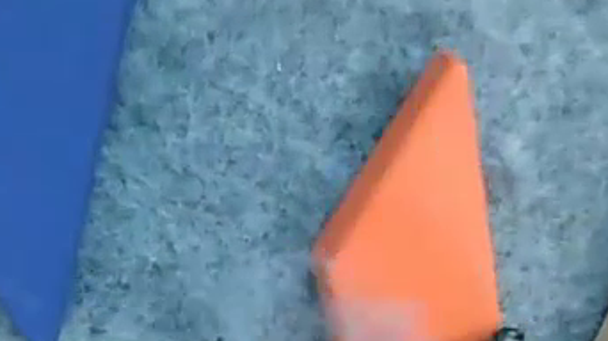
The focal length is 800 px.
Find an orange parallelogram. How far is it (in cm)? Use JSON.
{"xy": [411, 270], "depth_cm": 11.2}
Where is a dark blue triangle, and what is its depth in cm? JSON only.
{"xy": [11, 111], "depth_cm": 10.3}
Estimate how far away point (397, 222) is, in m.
0.11
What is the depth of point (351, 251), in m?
0.11
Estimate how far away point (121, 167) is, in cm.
11.4
